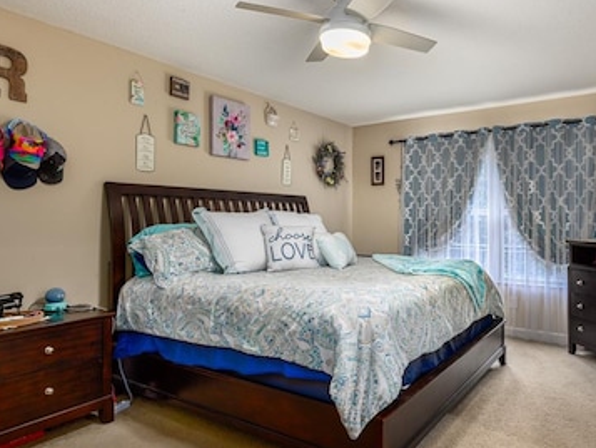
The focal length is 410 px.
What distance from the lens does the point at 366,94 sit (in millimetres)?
3989

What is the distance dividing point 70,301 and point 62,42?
1.70m

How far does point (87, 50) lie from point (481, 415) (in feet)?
11.7

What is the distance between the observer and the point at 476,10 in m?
2.24

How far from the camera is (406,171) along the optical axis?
472cm

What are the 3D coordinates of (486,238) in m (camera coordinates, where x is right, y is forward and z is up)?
(2.09, 4.15, -0.16)

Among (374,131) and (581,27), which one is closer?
(581,27)

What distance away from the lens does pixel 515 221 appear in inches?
152

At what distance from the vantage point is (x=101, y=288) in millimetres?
3275

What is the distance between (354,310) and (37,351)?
5.73 feet

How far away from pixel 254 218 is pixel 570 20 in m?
2.60

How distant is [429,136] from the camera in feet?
14.8

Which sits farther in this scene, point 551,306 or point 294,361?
point 551,306

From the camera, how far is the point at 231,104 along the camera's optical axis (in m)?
3.97

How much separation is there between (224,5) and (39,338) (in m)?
2.10

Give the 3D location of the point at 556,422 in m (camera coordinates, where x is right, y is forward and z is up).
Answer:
(1.57, 2.23, -1.20)

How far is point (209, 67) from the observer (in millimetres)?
3581

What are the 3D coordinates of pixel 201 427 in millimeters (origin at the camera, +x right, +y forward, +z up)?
(-528, 2647, -1205)

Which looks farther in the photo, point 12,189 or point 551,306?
point 551,306

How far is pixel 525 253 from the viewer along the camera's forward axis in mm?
3868

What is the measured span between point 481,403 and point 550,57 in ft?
8.45

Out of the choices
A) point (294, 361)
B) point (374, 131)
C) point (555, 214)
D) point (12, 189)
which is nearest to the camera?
point (294, 361)

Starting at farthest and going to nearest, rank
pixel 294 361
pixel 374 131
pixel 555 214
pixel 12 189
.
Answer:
pixel 374 131, pixel 555 214, pixel 12 189, pixel 294 361
